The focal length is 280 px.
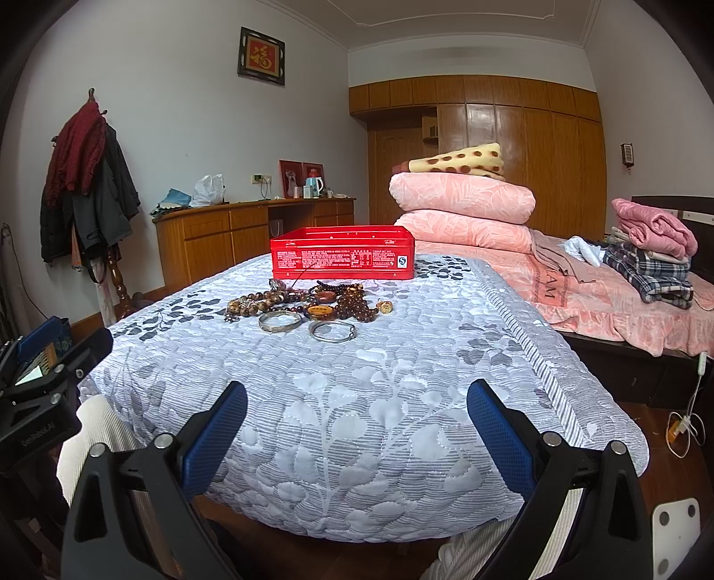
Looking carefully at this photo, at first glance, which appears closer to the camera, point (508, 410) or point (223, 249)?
point (508, 410)

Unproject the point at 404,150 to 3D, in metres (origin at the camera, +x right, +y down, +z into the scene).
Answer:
(0.738, -2.417, 3.776)

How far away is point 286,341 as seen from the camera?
0.838 feet

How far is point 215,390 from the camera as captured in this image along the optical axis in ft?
0.585

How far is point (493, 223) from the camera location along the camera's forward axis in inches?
39.86

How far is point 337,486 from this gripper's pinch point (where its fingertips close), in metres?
0.074

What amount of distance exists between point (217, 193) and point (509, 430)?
81.78 inches

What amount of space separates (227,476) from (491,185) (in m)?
1.211

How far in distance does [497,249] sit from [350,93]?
3.858m

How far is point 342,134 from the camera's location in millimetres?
3440

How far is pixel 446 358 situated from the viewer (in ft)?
0.718

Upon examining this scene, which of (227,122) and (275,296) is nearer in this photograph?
(275,296)

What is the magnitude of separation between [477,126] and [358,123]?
1.912 metres

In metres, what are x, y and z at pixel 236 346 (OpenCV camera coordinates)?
(-0.114, 0.040, 0.242)

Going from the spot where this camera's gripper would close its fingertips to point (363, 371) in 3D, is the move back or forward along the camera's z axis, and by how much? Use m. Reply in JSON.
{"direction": "forward", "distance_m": 0.074}

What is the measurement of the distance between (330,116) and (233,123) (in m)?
1.672

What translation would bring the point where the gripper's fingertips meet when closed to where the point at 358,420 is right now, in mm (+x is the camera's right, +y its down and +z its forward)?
(0, 34, 26)

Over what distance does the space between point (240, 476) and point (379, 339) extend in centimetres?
17.2

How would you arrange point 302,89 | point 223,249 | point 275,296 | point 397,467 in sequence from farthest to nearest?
point 302,89 → point 223,249 → point 275,296 → point 397,467

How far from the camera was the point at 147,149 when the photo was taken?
1.318 metres

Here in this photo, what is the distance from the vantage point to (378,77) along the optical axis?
9.974ft

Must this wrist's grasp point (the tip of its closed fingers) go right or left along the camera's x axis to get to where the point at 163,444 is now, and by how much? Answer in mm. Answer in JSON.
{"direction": "left", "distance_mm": 59}

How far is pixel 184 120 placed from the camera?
1506 mm

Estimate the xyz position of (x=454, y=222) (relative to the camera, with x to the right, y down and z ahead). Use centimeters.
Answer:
(41.0, -34.6, 107.2)

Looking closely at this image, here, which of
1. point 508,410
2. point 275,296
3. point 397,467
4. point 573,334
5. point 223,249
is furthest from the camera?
point 223,249

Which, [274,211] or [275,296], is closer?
[275,296]

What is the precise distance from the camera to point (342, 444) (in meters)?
0.144
